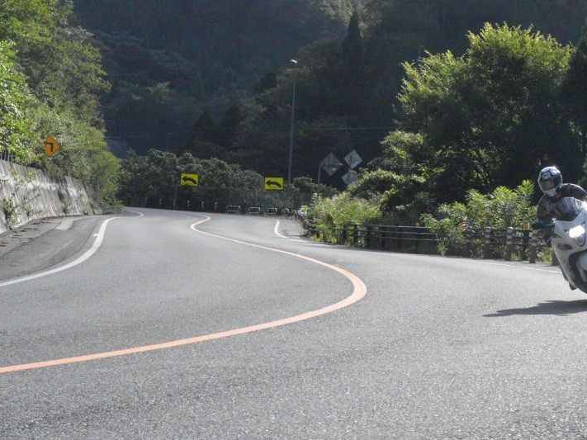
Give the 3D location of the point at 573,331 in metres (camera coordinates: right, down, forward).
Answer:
(2.43, 0.97, 7.71)

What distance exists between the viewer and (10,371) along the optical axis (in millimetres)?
5584

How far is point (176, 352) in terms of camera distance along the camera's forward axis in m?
6.33

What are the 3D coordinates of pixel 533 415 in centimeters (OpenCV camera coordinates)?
(126, 103, 466)

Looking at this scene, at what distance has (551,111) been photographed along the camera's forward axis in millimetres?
37139

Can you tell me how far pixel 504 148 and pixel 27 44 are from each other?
35777mm

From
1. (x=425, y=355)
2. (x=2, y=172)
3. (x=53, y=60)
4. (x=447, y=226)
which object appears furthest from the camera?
(x=53, y=60)

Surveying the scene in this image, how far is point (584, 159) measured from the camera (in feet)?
122

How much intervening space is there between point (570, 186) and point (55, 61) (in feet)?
190

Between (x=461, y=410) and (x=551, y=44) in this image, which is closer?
(x=461, y=410)

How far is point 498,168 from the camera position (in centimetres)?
3759

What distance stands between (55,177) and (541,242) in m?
23.6

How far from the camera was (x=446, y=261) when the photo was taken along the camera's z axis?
20.3 m

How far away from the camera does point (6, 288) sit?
1057 cm

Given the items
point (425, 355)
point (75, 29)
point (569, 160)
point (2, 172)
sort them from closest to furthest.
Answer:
point (425, 355), point (2, 172), point (569, 160), point (75, 29)

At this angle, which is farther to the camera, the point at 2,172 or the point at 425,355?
the point at 2,172

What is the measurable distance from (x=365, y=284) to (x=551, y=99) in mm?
27904

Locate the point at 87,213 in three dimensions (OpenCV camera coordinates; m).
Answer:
(-11.48, -0.37, 49.23)

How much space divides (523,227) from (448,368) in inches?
879

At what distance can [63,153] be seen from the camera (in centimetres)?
4373

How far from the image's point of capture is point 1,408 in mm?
4634

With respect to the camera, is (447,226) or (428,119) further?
(428,119)

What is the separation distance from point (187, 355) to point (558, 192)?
219 inches
